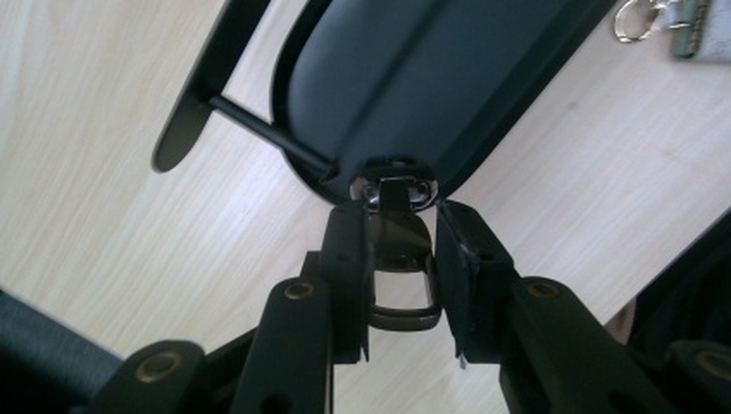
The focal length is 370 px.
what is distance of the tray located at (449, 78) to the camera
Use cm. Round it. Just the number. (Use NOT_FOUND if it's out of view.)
27
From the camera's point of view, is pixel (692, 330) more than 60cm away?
No
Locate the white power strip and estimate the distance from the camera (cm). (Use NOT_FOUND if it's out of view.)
NOT_FOUND
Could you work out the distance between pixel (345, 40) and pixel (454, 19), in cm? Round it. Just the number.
8
